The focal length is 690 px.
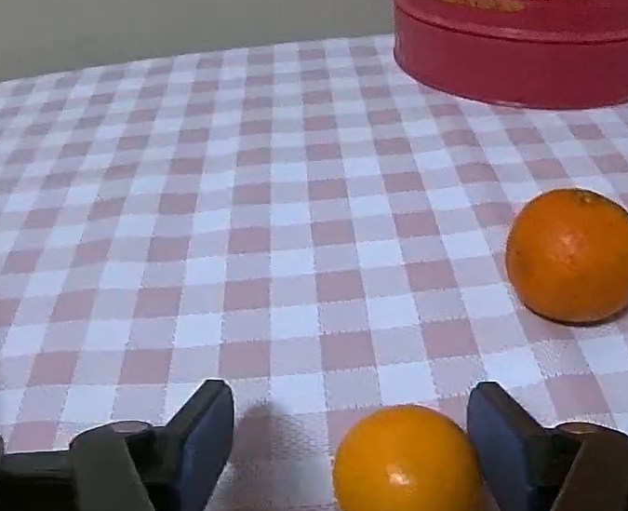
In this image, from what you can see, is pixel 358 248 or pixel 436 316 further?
pixel 358 248

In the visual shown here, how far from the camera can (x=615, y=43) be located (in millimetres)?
297

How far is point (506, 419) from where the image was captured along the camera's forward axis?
0.120m

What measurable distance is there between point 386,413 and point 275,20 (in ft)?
1.177

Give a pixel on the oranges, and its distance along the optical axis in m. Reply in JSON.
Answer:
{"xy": [575, 254], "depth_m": 0.182}

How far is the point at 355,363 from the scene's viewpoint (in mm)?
196

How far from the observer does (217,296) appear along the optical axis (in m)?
0.224

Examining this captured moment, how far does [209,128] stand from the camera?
324 mm

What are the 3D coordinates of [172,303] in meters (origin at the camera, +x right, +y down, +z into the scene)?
(-0.046, 0.016, 0.224)

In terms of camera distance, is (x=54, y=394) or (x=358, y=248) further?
(x=358, y=248)

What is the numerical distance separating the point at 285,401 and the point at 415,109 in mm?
183

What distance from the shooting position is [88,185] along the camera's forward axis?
0.956 feet

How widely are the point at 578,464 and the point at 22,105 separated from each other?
370mm

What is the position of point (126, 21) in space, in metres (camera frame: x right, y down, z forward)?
(-0.128, -0.156, 0.440)

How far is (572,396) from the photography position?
17.5 cm

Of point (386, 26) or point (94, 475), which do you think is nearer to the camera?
point (94, 475)

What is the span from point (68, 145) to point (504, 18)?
217 mm

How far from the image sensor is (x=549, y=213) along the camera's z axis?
190 millimetres
